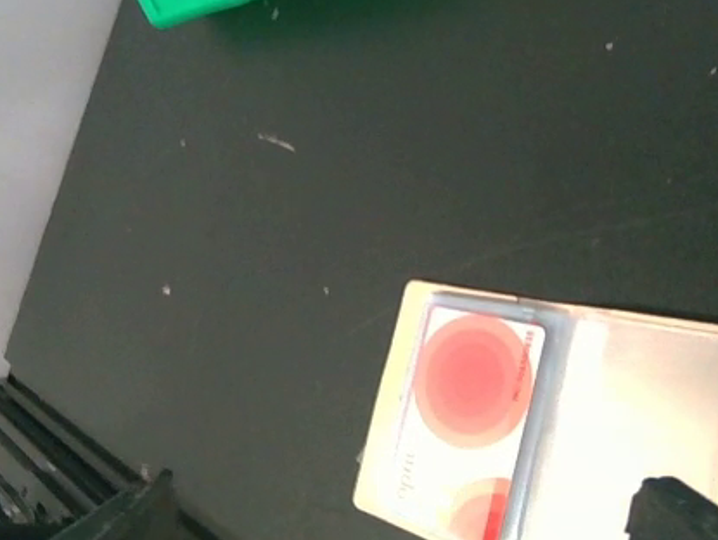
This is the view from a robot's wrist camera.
Relative to the camera, point (402, 511) sits at a depth of twenty-eight centimetres.
Of point (130, 120) and point (142, 466), the shallower in depth is point (142, 466).
The red-pink card at (478, 378) sits twenty-seven centimetres from the camera.
Taking depth into account, point (185, 96) and the open tan bifold wallet at (653, 416) are forty-one centimetres apart.
From the lens, point (672, 511) is about eight centimetres away.
The range from the camera to the open tan bifold wallet at (653, 416) is twenty-two centimetres.
How much farther point (185, 96) is than point (521, 227) from the camera: twenty-four centimetres.
